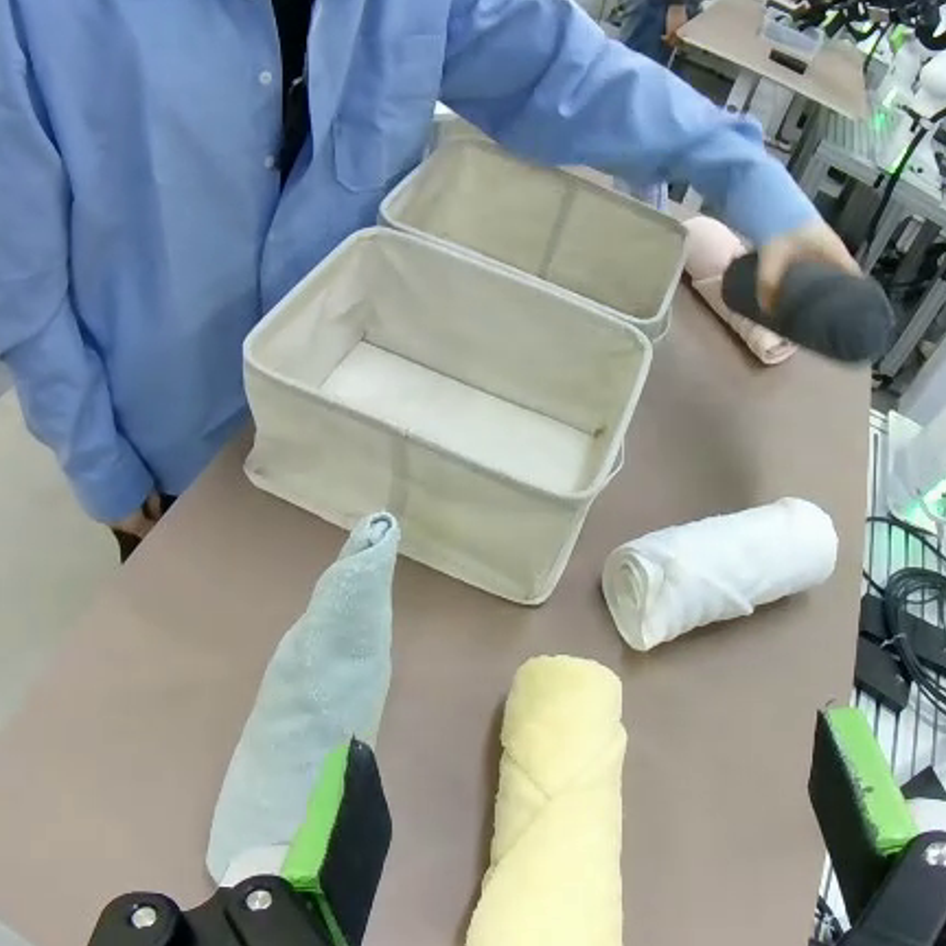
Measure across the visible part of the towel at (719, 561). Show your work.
Real size: about 8.4 cm
Endpoints: (704, 519), (738, 616)
Size in pixels = sqrt((738 - 704)^2 + (616 - 519)^2) = 103 px
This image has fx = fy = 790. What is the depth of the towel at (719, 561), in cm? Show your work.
Depth = focal length * real size / size in pixels = 790 * 8.4 / 103 = 64.4 cm
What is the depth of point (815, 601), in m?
0.719
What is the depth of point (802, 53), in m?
2.238
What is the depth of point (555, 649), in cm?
62.0
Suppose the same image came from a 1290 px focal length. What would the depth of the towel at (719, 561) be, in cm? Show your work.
Depth = focal length * real size / size in pixels = 1290 * 8.4 / 103 = 105.2 cm
